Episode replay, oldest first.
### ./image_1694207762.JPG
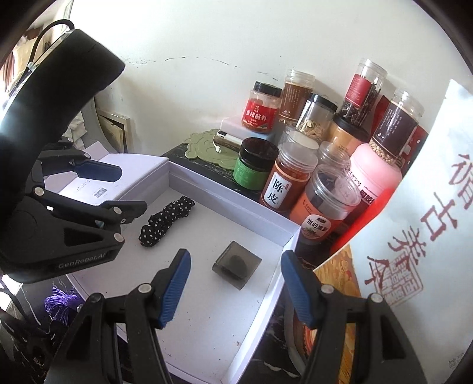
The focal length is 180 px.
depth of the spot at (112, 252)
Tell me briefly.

About 90 mm.

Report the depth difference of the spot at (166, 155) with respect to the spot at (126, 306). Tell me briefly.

Looks like 316 mm.

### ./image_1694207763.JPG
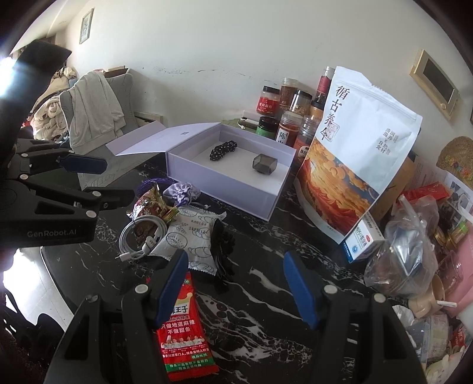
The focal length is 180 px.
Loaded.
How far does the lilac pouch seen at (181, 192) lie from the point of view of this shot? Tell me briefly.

It's 266 mm away.

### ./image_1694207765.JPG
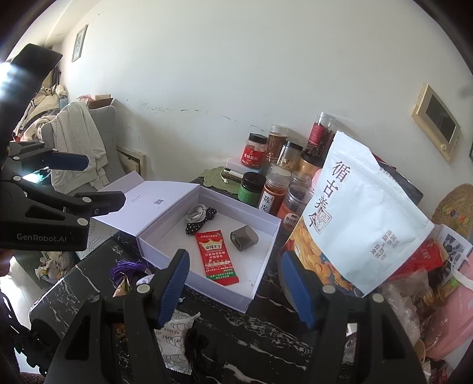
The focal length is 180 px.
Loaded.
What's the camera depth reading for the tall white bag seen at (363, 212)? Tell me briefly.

About 198 mm from the camera.

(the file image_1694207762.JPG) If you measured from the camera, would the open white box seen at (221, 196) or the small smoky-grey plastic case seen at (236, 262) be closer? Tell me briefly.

Going with the small smoky-grey plastic case.

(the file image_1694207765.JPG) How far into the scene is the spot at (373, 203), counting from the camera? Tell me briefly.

Maybe 187 mm.

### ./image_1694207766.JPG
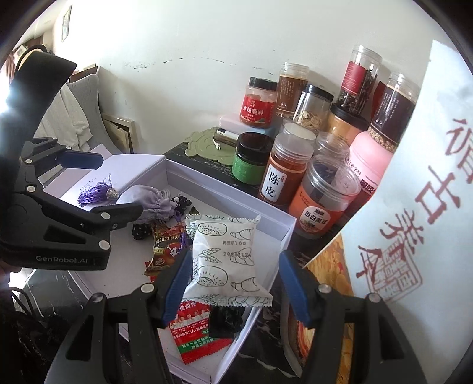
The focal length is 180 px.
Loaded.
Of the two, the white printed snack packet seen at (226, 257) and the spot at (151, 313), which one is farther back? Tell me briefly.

It's the white printed snack packet seen at (226, 257).

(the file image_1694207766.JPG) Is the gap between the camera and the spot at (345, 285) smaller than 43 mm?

No

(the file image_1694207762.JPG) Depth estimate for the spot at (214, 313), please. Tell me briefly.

The camera is 189 mm from the spot at (214, 313).

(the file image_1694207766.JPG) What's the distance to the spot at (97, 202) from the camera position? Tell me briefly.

197 mm or so.

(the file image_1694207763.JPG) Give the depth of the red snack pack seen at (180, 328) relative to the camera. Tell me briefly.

That's 166 mm.

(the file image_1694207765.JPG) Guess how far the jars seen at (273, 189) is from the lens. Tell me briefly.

The depth is 449 mm.

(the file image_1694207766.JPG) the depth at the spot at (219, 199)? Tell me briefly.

Maybe 275 mm.

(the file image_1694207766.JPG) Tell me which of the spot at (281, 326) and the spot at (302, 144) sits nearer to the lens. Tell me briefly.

Should be the spot at (281, 326).

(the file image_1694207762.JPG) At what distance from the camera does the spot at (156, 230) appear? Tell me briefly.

Depth: 228 mm.

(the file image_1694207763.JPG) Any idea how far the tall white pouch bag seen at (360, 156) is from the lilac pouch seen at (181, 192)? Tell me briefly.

Approximately 286 mm.

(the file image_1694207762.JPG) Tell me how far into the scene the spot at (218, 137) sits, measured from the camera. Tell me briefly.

Around 423 mm.

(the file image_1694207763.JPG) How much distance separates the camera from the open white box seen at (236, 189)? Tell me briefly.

Estimated at 309 mm.

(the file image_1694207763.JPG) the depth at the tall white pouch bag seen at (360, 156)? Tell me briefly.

Close to 229 mm.

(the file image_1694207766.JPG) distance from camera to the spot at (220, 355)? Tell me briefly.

Depth: 150 mm.

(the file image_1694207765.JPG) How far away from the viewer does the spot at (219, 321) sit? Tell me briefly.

Maybe 258 mm.

